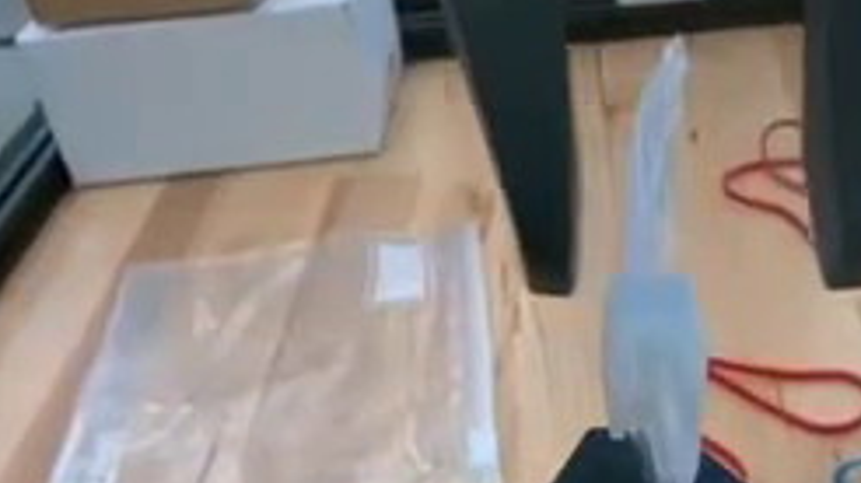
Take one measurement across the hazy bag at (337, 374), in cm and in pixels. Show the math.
Real size ≈ 15.7 cm
Edge pixels: (79, 407), (492, 355)
Apparent size = √((492 − 79)² + (407 − 355)²) = 416 px
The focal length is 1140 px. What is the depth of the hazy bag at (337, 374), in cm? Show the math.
Depth = focal length × real size ÷ apparent size = 1140 × 15.7 ÷ 416 = 43.0 cm
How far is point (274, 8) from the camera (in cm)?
51.1
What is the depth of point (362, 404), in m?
0.406
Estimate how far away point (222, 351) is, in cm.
44.2
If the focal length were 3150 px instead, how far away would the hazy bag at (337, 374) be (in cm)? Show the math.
Depth = focal length × real size ÷ apparent size = 3150 × 15.7 ÷ 416 = 118.9 cm
